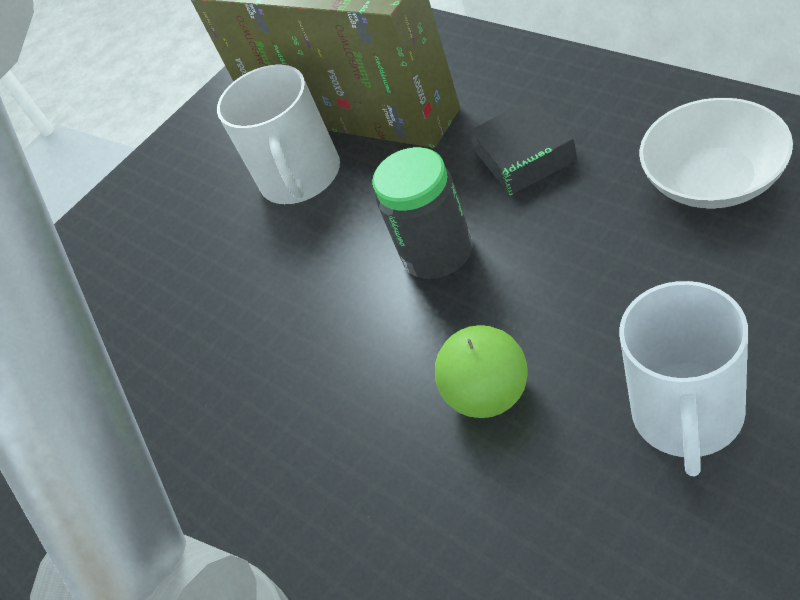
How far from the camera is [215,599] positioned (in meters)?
0.546

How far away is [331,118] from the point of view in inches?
37.94

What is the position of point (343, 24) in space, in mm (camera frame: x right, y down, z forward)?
(-52, -255, 837)

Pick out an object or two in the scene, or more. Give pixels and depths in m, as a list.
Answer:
- jar (422, 212): 0.744 m

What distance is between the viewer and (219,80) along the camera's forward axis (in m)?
1.103

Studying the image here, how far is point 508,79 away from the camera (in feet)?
3.132

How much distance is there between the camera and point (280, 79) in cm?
91.2

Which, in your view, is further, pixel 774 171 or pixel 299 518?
pixel 774 171

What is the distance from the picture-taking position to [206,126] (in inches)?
41.44

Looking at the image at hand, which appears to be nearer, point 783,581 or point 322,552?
point 783,581

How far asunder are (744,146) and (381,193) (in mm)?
328

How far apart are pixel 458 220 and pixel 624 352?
23.0 centimetres

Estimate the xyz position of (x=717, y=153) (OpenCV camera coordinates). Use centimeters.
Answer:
(28.4, -13.1, 80.7)

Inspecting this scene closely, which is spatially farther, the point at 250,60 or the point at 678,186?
the point at 250,60

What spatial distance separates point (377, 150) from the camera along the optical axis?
94.3 cm

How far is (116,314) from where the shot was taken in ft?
2.957

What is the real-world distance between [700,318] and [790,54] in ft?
2.105

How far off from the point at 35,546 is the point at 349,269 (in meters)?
0.361
